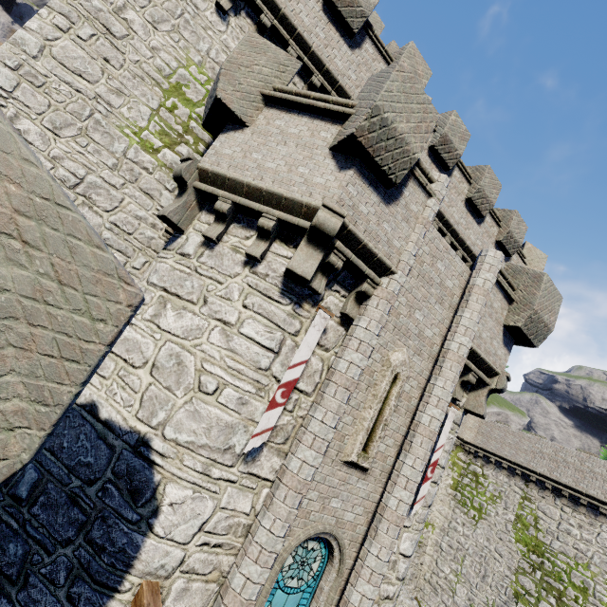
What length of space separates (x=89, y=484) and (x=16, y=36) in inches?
350

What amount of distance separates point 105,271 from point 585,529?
3121 centimetres

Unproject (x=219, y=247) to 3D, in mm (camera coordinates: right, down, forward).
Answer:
(-1714, -1153, 6199)

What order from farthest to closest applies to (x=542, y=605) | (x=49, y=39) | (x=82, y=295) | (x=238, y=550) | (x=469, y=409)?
(x=542, y=605), (x=469, y=409), (x=49, y=39), (x=238, y=550), (x=82, y=295)

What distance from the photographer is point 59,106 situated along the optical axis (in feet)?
21.4

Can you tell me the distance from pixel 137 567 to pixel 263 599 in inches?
94.7

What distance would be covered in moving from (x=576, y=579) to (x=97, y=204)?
1274 inches

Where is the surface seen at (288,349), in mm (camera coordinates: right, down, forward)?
(-278, 870, 5742)

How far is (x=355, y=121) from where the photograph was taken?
556 cm

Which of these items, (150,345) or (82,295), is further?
(150,345)

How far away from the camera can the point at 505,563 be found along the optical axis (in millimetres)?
22188

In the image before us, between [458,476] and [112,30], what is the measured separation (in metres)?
35.1

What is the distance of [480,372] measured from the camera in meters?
8.32

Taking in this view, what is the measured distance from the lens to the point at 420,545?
25.5 m

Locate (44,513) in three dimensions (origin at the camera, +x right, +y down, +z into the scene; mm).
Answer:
(-4197, 3399, 4910)

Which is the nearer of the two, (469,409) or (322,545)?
(322,545)

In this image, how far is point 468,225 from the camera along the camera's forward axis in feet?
44.5

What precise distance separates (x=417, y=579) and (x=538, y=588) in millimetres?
8667

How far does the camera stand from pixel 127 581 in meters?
4.54

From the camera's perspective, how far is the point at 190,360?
214 inches

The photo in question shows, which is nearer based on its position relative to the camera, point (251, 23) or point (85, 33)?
point (85, 33)

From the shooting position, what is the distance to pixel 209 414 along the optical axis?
5.14m

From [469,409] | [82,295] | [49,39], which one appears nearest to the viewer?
[82,295]
